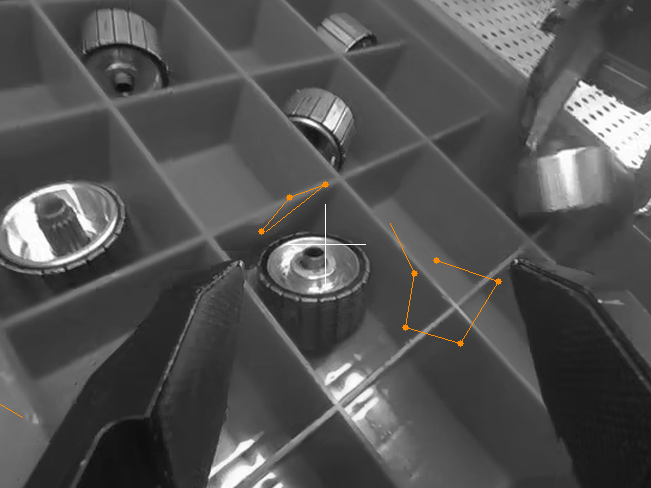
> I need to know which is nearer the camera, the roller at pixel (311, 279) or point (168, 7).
The roller at pixel (311, 279).
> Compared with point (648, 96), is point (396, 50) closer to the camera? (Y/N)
N.
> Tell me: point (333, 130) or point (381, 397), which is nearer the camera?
Point (381, 397).
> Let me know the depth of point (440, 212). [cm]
19.9 cm.
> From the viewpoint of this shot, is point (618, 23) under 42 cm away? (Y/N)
Y.
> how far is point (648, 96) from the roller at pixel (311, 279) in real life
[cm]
15.8 cm.
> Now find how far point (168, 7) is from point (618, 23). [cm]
18.1 cm.
